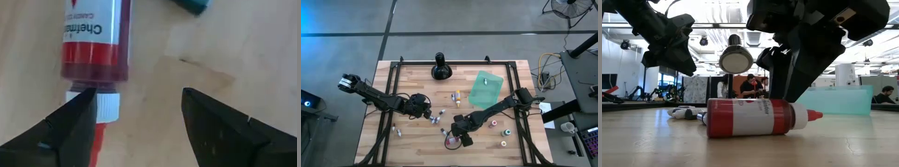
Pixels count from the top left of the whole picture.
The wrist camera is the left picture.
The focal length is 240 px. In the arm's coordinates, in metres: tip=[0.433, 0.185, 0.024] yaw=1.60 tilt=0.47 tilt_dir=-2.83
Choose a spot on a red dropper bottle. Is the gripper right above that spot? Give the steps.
Red dropper bottle: at (97, 16)
Spot straight below the gripper: (147, 97)
Error right in the picture: about -0.021 m
Error up in the picture: about 0.039 m
Picture right, in the arm's axes = (cos(yaw), sin(yaw)) = (cos(1.60), sin(1.60)) = (-0.029, 1.000)
Picture up, in the arm's axes = (-sin(yaw), cos(yaw)) = (-1.000, -0.029)
Move = error right * picture right + error up * picture up = -0.021 * (-0.029, 1.000) + 0.039 * (-1.000, -0.029) = (-0.038, -0.022) m
Target = tip + move = (0.433, 0.185) + (-0.038, -0.022) = (0.395, 0.163) m
Length of the move = sqrt((-0.038)^2 + (-0.022)^2) = 0.044 m
Lined up (within 0.02 m)? 0.044 >= 0.02, so no
